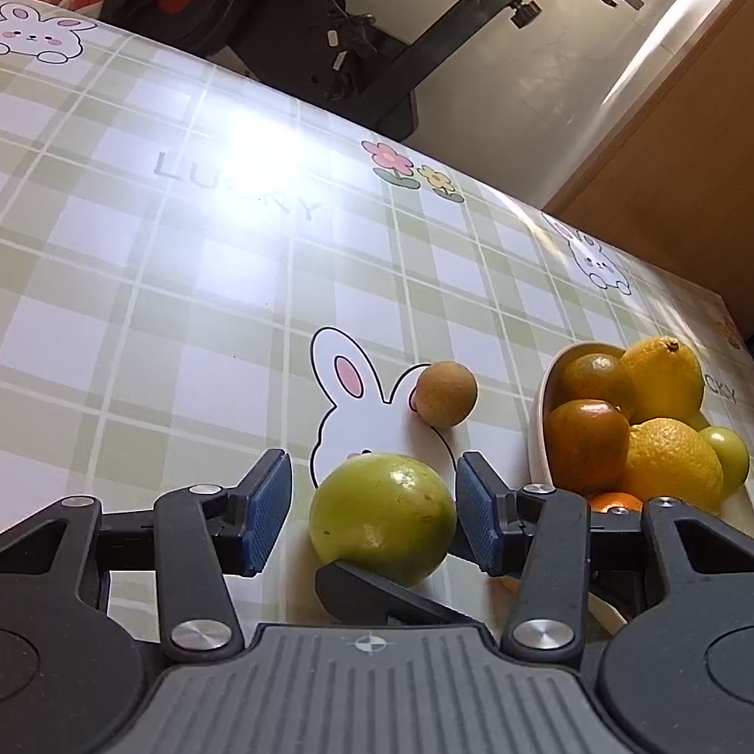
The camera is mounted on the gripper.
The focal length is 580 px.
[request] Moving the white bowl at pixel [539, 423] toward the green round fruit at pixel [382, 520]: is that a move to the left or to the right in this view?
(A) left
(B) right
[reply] A
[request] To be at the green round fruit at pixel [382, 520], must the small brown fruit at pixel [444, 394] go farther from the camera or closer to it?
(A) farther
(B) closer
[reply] B
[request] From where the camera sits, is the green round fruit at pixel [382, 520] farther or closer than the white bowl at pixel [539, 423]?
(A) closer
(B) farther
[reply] A
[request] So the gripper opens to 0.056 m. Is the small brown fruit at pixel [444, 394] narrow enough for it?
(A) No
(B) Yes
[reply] B
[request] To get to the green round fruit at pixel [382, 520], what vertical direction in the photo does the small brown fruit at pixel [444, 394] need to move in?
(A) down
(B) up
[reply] A
